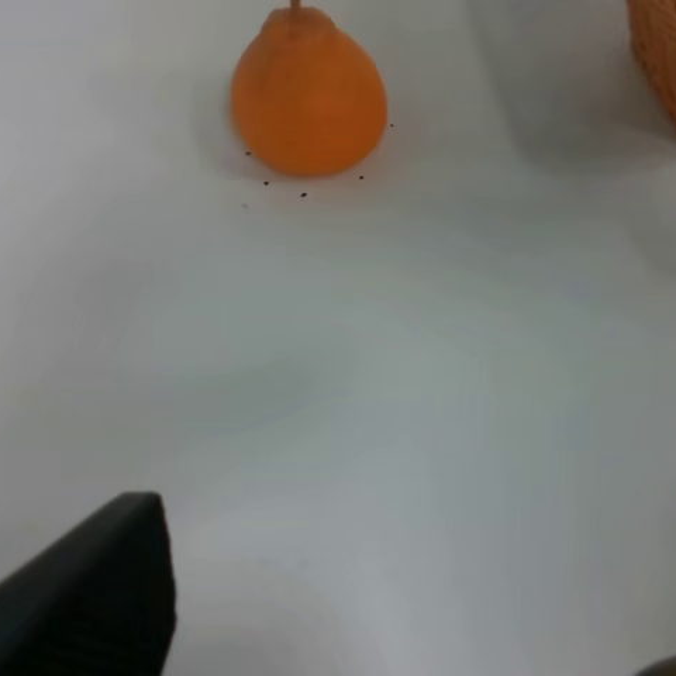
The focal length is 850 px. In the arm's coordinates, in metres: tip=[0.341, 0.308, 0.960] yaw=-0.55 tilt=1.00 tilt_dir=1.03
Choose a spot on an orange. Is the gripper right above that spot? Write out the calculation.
Orange: pixel (309, 93)
Where the gripper would land: below the picture
Offset right in the picture ≈ -0.064 m
Offset up in the picture ≈ 0.299 m
Picture right, in the arm's axes = (cos(yaw), sin(yaw)) = (cos(-0.55), sin(-0.55)) = (0.853, -0.523)
Picture up, in the arm's axes = (-sin(yaw), cos(yaw)) = (0.523, 0.853)
Move = offset right × picture right + offset up × picture up = -0.064 × (0.853, -0.523) + 0.299 × (0.523, 0.853) = (0.102, 0.289) m
Goal = tip + move = (0.341, 0.308) + (0.102, 0.289) = (0.443, 0.597) m
Length of the move = √(0.102² + 0.289²) = 0.306 m
Lined up (within 0.02 m)? 0.306 ≥ 0.02, so no
